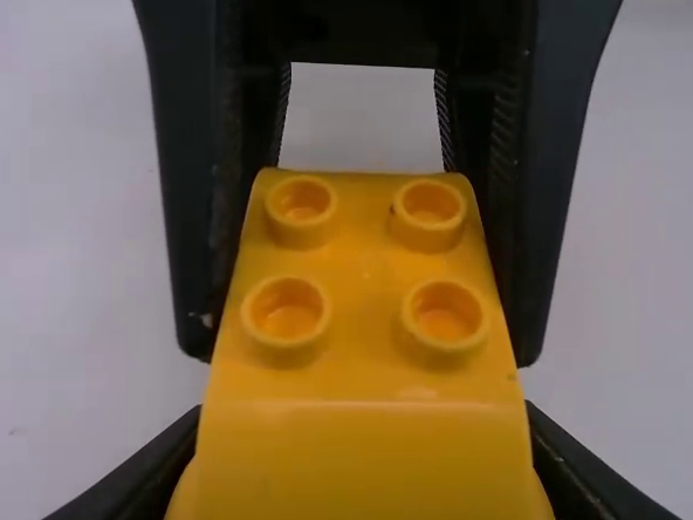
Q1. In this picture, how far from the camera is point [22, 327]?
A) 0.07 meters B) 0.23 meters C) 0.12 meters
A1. C

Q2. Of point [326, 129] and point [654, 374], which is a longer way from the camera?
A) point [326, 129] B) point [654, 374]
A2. A

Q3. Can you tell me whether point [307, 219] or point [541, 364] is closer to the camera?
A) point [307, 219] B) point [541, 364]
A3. A

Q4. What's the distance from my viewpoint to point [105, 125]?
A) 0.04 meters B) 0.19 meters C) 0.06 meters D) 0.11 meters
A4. B

